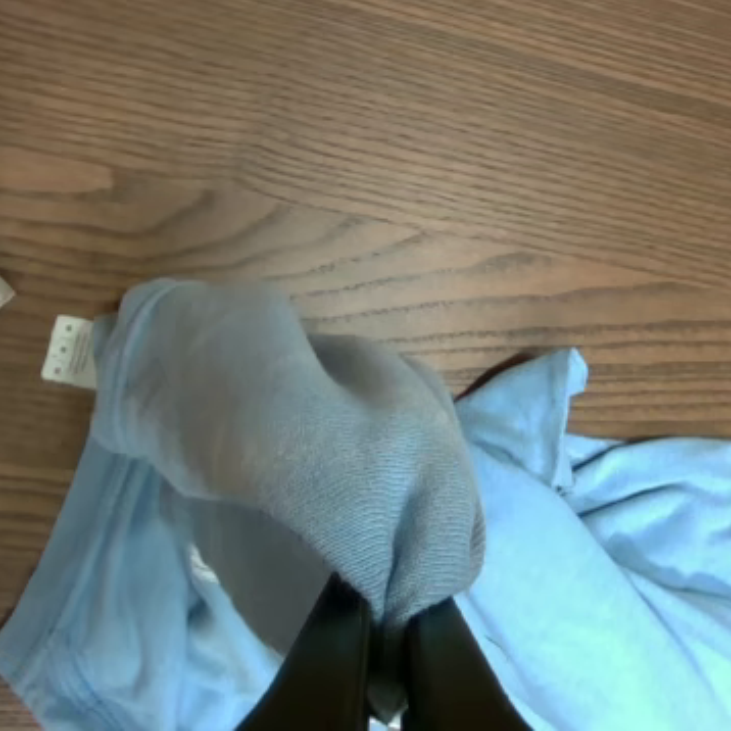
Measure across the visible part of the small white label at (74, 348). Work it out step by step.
Actual size ~ 2.6 cm
Edge pixels: (68, 382), (81, 318)
Size in pixels = sqrt((81 - 68)**2 + (382 - 318)**2) = 65 px
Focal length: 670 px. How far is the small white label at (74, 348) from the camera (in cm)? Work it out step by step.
Distance = focal length * actual size / size in pixels = 670 * 2.6 / 65 = 26.8 cm
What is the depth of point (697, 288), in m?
0.333
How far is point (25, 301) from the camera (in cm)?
26.0
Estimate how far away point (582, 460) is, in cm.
31.8
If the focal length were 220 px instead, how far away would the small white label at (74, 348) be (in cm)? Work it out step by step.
Distance = focal length * actual size / size in pixels = 220 * 2.6 / 65 = 8.8 cm
